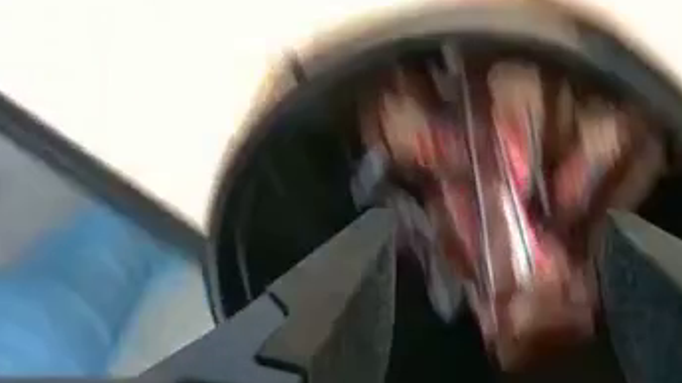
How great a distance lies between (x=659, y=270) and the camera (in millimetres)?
77

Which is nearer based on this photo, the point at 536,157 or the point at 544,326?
the point at 536,157

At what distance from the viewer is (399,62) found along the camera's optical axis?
15.7 cm

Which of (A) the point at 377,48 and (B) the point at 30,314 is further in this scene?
(B) the point at 30,314

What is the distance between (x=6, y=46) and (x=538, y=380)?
0.911 feet

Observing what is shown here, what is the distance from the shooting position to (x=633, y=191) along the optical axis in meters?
0.179

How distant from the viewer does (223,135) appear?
0.305 meters

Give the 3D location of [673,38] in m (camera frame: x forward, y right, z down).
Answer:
(0.226, 0.126, -0.058)

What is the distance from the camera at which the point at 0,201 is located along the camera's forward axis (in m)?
1.433

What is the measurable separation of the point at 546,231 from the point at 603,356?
0.047 m

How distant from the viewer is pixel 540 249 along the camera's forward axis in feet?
0.656

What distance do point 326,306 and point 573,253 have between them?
0.475 ft

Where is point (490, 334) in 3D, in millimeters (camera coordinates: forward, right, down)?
(219, 51, 48)

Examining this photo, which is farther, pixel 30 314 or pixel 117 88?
pixel 30 314

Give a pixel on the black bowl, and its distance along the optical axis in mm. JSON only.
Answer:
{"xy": [268, 181], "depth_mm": 183}

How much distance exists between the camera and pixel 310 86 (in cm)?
16.0

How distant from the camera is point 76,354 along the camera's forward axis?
687 millimetres
